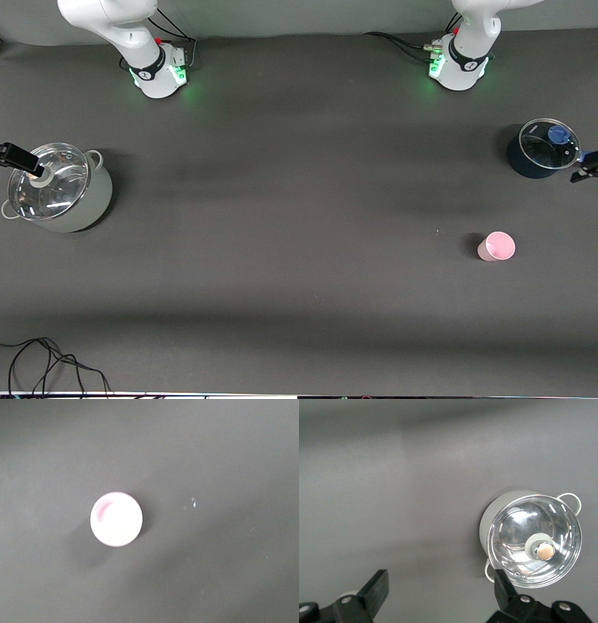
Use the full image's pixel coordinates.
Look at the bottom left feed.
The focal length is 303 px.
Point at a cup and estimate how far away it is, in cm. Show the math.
Pixel: (116, 519)
Edge pixels: (97, 500), (135, 538)
Size in pixels = √((135 − 97)² + (538 − 500)²) = 54 px
Actual size ≈ 8.4 cm
Depth = focal length × actual size ÷ size in pixels = 303 × 8.4 ÷ 54 = 47.1 cm
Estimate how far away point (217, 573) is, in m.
0.571
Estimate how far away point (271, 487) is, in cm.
57.8
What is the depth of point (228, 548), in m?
0.571
